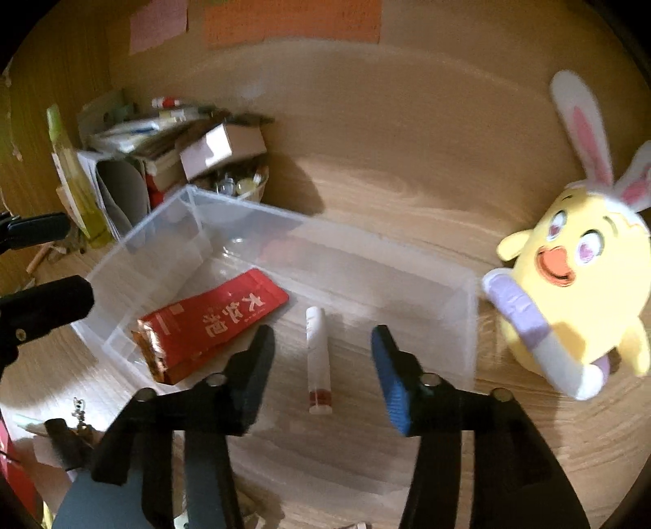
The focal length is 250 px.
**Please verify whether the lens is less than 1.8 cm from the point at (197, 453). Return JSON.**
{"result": false}

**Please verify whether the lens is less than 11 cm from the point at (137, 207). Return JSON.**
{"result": false}

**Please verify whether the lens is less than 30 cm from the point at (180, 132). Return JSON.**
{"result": true}

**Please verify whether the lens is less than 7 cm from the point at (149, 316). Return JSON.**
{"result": false}

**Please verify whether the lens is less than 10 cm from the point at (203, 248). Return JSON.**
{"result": false}

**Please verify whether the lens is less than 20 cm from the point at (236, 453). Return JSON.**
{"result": true}

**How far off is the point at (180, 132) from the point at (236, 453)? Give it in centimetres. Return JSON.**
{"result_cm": 30.0}

